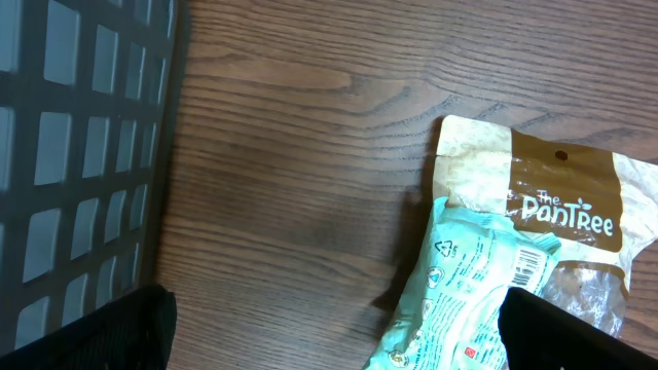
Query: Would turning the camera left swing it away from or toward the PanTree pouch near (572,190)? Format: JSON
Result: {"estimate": "away from"}
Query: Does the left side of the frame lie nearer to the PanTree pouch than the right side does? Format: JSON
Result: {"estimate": "no"}
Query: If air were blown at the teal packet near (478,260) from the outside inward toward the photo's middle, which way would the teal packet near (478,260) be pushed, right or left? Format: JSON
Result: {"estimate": "left"}
